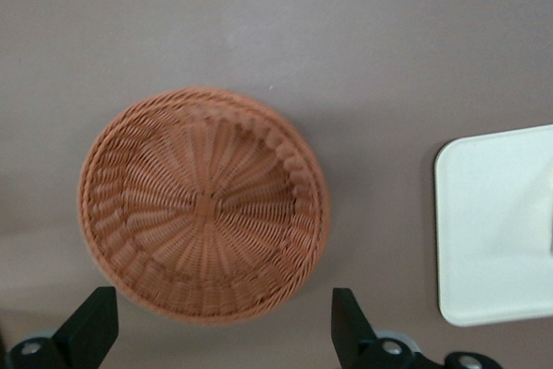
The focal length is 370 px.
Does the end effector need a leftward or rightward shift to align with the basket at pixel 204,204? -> left
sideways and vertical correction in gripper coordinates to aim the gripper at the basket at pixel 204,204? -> 2.0 inches to the left, 1.3 inches down
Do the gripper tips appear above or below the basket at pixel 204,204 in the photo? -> below
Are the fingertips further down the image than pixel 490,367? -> no
